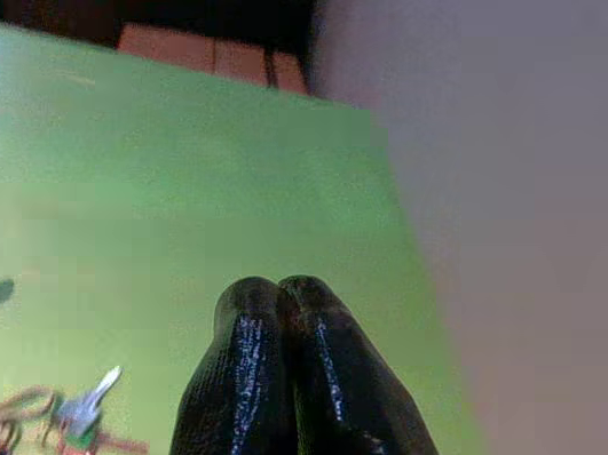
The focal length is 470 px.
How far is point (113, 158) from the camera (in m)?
0.397
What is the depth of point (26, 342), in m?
0.274
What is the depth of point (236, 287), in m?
0.091
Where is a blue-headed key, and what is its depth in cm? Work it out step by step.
Location: (77, 412)
Endpoints: (66, 425), (121, 371)
Apparent span = sqrt((121 - 66)^2 + (425 - 371)^2) = 77 px
Actual span: about 4.1 cm
Distance from the camera = focal length * actual span / apparent span = 470 * 4.1 / 77 = 25.0 cm
